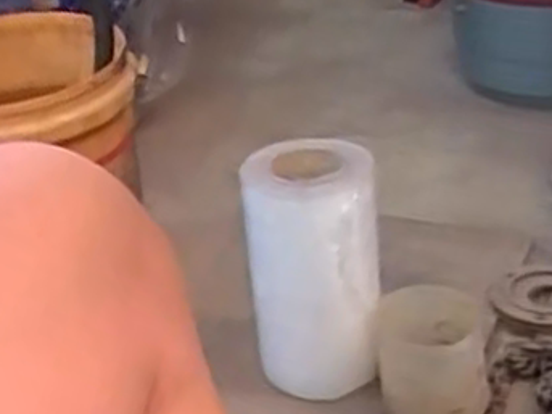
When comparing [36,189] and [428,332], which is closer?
[36,189]

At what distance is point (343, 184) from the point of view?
1.032 meters

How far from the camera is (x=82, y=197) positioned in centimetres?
46.2

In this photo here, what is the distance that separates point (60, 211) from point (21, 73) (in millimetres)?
989

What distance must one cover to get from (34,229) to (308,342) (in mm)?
719

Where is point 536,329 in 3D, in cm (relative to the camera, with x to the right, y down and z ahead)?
(29.1, 13.6, 117.0)

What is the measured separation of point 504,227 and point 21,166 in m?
1.030

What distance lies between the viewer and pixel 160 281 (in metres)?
0.468

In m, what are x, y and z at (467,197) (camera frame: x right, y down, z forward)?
(0.263, -0.013, 1.446)

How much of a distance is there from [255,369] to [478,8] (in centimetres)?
74.8

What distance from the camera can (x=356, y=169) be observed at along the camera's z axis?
103.1 centimetres

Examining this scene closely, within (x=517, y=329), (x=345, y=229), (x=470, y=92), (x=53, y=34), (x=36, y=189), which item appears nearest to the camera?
(x=36, y=189)

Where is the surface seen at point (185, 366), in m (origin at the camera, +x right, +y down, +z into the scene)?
(-0.041, 0.072, 0.474)

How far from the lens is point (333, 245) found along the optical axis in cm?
102.1

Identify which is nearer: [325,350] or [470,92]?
[325,350]

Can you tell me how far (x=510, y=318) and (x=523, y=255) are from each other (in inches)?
5.90

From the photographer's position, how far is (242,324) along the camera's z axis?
1.256 metres

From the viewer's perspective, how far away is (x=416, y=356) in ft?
3.459

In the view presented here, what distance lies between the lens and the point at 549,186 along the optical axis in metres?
1.392

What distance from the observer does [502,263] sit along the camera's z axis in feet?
4.372

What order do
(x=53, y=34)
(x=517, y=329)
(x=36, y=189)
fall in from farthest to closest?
(x=53, y=34)
(x=517, y=329)
(x=36, y=189)

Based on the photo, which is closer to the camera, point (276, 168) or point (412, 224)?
point (276, 168)

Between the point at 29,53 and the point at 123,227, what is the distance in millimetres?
970
